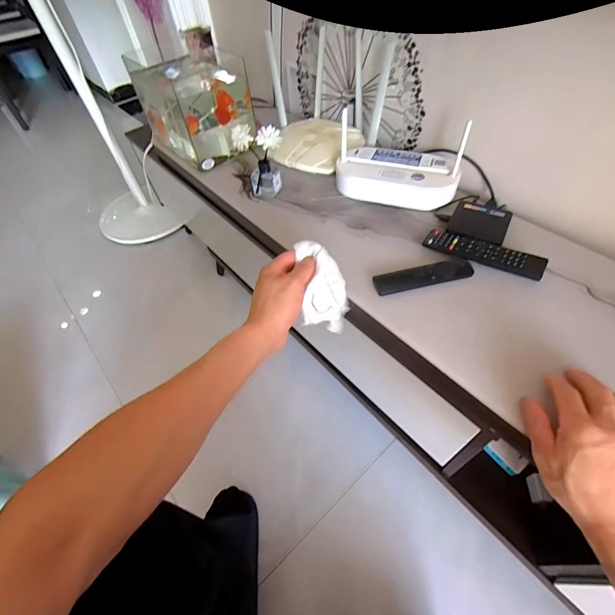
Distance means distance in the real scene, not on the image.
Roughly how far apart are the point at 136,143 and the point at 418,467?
4.013 ft

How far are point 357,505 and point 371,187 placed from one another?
0.666 meters

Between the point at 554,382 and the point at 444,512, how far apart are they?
18.41 inches

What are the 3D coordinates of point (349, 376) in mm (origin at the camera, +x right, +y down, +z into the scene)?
(88, 146, 710)

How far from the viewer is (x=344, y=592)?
25.75 inches

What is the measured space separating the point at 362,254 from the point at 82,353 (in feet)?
3.353

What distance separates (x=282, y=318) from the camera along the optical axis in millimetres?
383

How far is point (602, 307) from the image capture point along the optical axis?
457mm

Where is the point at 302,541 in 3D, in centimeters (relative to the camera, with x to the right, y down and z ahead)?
(-1.0, 49.1, 70.1)

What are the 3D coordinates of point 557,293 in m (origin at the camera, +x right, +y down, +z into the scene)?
(0.350, -0.020, 0.468)

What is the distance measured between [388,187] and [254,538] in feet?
2.448

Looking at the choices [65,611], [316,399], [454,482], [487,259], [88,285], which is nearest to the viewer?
[65,611]

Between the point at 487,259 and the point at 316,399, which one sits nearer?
the point at 487,259

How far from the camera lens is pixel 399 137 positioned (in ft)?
2.336

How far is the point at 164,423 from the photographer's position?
290mm

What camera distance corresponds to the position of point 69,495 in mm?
234

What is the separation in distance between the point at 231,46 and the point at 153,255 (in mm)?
781

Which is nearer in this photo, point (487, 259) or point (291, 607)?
point (487, 259)

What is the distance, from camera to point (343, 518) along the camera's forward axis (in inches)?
28.35

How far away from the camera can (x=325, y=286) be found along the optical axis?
0.439m

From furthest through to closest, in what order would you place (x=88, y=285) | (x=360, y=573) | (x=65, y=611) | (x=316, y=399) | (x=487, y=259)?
(x=88, y=285) > (x=316, y=399) > (x=360, y=573) > (x=487, y=259) > (x=65, y=611)

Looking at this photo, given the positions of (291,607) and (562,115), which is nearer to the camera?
(562,115)

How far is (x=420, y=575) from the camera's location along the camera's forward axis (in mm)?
648
